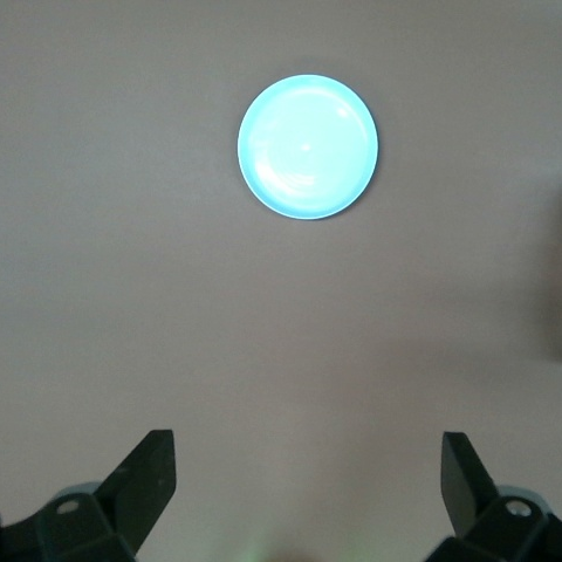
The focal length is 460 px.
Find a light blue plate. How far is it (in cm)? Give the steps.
Location: (307, 134)
Edge pixels: (307, 75), (307, 218)
Size in the image = 218 - 75 = 143 px
Physical size: about 18.5 cm
Distance from the camera = focal length * physical size / size in the image = 460 * 18.5 / 143 = 59.5 cm
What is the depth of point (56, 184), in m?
0.64
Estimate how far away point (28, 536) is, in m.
0.10
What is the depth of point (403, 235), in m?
0.62
